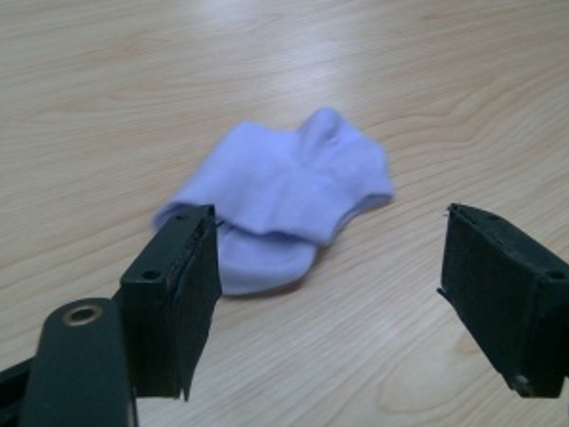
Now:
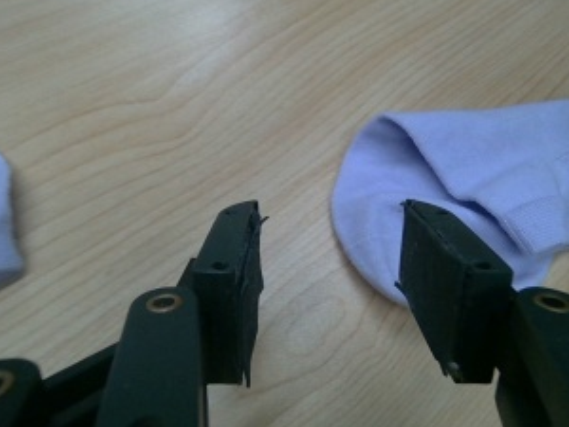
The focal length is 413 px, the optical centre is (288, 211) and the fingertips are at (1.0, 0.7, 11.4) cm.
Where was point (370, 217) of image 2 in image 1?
out of view
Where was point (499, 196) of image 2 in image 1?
out of view
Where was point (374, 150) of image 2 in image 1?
out of view
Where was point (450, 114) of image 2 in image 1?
out of view
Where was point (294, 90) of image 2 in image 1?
[539, 123]
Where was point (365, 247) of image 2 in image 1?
out of view
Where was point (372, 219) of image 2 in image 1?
out of view
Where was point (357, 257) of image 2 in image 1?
out of view
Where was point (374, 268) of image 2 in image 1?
out of view
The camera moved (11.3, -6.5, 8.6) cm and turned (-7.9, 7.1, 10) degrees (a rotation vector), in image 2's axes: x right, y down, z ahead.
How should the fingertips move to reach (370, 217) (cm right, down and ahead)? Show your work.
Match in image 1: out of view, so can't triangulate
Depth by eye: about 14.8 cm
Right of the camera = (x - centre x) * depth / focal length = (370 - 288) * 14.8 / 413 = 2.9 cm
Down from the camera = (y - centre y) * depth / focal length = (217 - 211) * 14.8 / 413 = 0.2 cm
Offset = (right, down, depth) - fingertips = (2.9, 0.2, 14.8) - (1.0, 0.7, 11.4) = (1.9, -0.5, 3.4) cm
Would the fingertips close on that exact spot? no
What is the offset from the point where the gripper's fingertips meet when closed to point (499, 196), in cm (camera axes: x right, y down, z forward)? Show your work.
Match in image 1: out of view, so can't triangulate
Depth by eye: about 15.4 cm
Right of the camera = (x - centre x) * depth / focal length = (499 - 288) * 15.4 / 413 = 7.9 cm
Down from the camera = (y - centre y) * depth / focal length = (196 - 211) * 15.4 / 413 = -0.6 cm
Offset = (right, down, depth) - fingertips = (7.9, -0.6, 15.4) - (1.0, 0.7, 11.4) = (6.9, -1.3, 4.0) cm
Would the fingertips close on that exact spot? no
